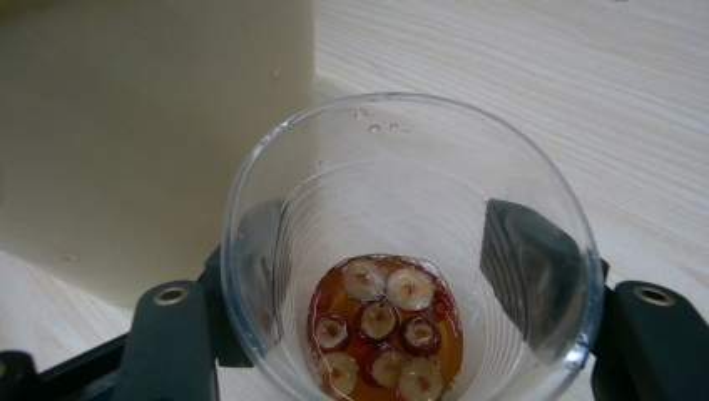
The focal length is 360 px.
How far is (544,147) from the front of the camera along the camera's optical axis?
206 millimetres

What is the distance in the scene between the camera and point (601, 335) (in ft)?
0.21

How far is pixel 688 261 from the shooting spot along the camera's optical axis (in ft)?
0.54

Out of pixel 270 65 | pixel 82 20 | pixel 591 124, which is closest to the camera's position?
pixel 82 20

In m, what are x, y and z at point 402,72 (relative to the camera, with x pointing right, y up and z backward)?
(0.033, 0.088, -0.249)

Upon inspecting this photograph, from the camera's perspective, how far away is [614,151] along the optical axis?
0.666 feet

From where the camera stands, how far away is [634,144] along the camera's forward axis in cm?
20.6

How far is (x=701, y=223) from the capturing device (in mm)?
175

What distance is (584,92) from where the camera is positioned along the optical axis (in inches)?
9.20

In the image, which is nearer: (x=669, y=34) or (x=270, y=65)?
(x=270, y=65)

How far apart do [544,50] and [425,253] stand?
20.1 cm

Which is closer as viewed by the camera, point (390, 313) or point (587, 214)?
point (390, 313)

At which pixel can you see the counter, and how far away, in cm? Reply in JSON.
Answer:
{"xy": [586, 82], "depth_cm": 24.0}

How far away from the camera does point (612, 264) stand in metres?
0.16

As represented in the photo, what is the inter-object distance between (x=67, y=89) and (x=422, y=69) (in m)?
0.22

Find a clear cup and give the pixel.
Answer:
(410, 249)

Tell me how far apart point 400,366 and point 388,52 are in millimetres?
230

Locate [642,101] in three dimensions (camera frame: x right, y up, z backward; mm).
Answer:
(183, 63, -228)

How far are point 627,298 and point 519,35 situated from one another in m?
0.27
